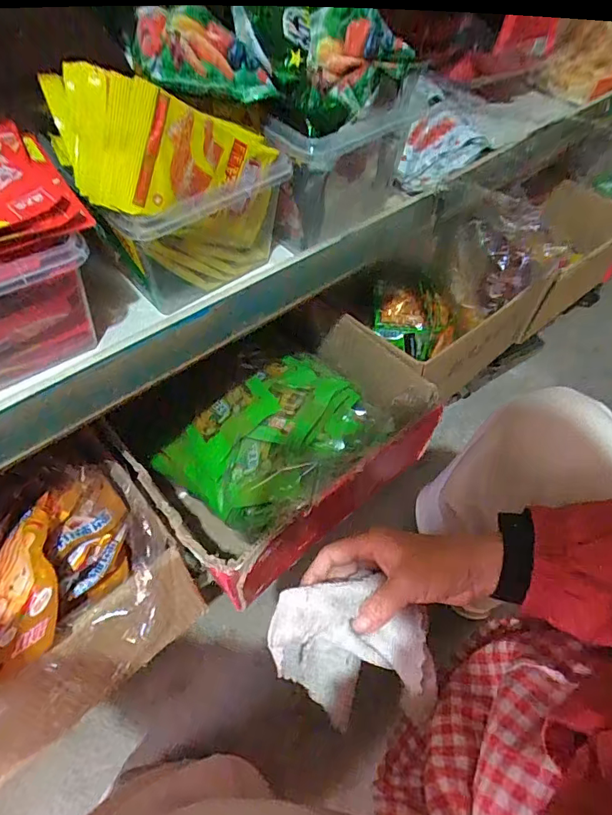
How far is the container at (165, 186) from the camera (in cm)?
37.8
